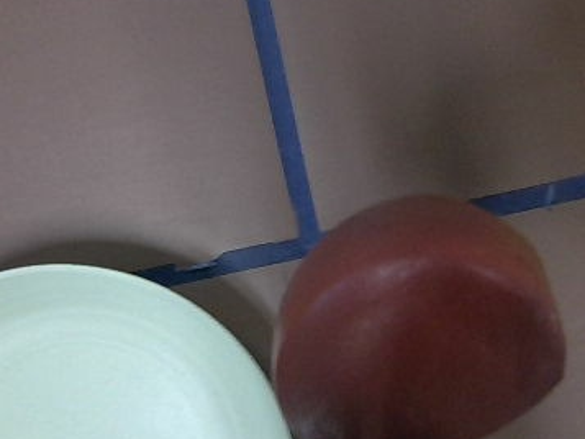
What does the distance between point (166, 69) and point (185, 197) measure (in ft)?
0.188

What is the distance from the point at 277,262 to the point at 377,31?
0.366 feet

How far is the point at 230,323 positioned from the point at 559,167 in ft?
0.535

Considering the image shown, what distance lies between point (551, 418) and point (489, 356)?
9.57 inches

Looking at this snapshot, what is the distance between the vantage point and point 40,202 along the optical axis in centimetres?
34.5

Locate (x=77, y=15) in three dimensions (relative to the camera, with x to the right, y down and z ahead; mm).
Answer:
(-94, -89, 332)

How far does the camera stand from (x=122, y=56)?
0.334m

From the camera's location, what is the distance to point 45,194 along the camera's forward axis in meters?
0.345

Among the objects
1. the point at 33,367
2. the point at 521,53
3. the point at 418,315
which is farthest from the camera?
the point at 33,367

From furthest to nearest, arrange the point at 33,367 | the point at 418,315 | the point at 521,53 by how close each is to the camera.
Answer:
the point at 33,367
the point at 521,53
the point at 418,315

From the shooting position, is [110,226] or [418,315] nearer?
[418,315]

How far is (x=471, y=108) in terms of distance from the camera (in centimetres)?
33.1

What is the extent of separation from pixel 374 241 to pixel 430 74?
213 millimetres

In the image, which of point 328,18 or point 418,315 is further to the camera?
point 328,18

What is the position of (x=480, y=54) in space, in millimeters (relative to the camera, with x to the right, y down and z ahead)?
(82, -72, 327)

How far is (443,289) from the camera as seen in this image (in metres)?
0.126

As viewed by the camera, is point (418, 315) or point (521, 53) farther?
point (521, 53)

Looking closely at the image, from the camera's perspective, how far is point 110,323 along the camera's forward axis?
340 mm

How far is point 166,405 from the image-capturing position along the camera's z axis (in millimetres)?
349

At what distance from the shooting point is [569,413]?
1.142 feet

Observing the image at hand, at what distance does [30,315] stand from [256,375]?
10.5 cm

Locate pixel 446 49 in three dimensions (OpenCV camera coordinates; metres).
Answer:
(0.067, -0.074, 0.327)

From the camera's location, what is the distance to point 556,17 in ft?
1.062
